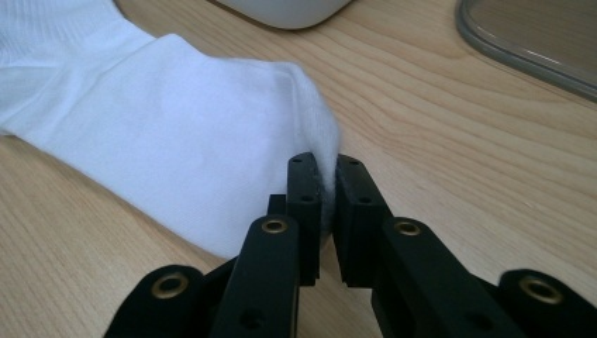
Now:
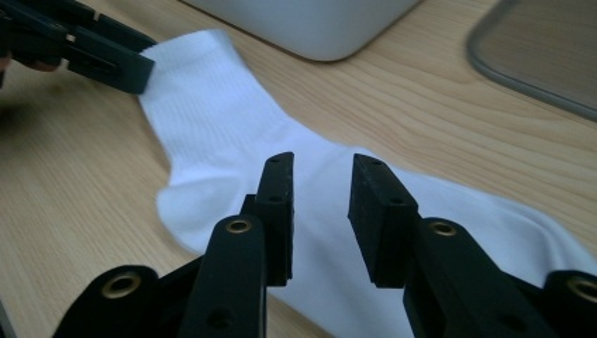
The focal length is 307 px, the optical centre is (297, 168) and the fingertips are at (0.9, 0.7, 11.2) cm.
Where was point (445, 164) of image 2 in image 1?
[429, 155]
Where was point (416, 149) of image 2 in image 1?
[395, 138]
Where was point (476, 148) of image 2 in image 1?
[466, 136]
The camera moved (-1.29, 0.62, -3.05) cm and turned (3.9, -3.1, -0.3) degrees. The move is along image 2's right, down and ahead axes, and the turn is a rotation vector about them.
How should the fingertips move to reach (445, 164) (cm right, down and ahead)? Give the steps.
Same point in image 1: (429, 155)
Lens distortion: small
With the camera's turn undone = (429, 155) rotated by (-3.9, 3.1, 0.3) degrees = (449, 177)
Disparity in y = 177 - 164 = 13 px
Pixels from centre = 177 - 168 = 9 px
Depth = (focal length * move down - pixels from centre * move ahead) / disparity = (307 * 0.62 - 9 * (-3.05)) / 13 = (190.34 - (-27.45)) / 13 = 217.79 / 13 = 16.8 cm
Right of the camera = (x - centre x) * depth / focal length = (445 - 297) * 16.8 / 307 = 8.1 cm
Down from the camera = (y - centre y) * depth / focal length = (164 - 168) * 16.8 / 307 = -0.2 cm
From the fingertips = (right, down, depth) - fingertips = (8.1, -0.2, 16.8) - (0.9, 0.7, 11.2) = (7.2, -0.9, 5.6) cm
Between the fingers? no
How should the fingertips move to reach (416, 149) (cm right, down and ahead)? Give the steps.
Same point in image 1: (395, 138)
Lens distortion: small
With the camera's turn undone = (395, 138) rotated by (-3.9, 3.1, 0.3) degrees = (413, 159)
Disparity in y = 159 - 149 = 10 px
Pixels from centre = 159 - 168 = -9 px
Depth = (focal length * move down - pixels from centre * move ahead) / disparity = (307 * 0.62 - (-9) * (-3.05)) / 10 = (190.34 - 27.45) / 10 = 162.89 / 10 = 16.3 cm
Right of the camera = (x - centre x) * depth / focal length = (416 - 297) * 16.3 / 307 = 6.3 cm
Down from the camera = (y - centre y) * depth / focal length = (149 - 168) * 16.3 / 307 = -1.0 cm
From the fingertips = (right, down, depth) - fingertips = (6.3, -1.0, 16.3) - (0.9, 0.7, 11.2) = (5.4, -1.7, 5.1) cm
Between the fingers? no
